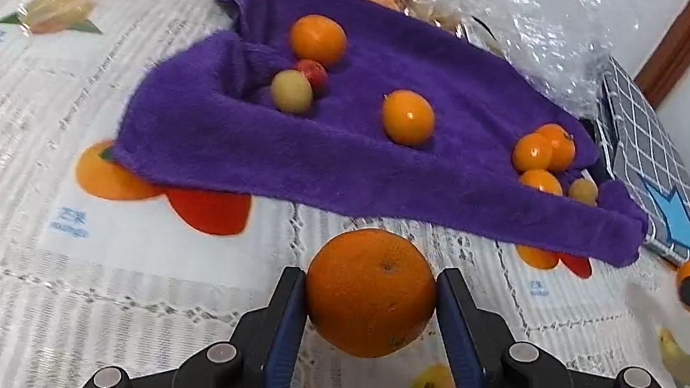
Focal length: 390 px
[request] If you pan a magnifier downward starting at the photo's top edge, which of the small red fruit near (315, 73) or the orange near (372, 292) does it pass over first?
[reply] the small red fruit
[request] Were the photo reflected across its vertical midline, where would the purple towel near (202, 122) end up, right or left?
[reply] right
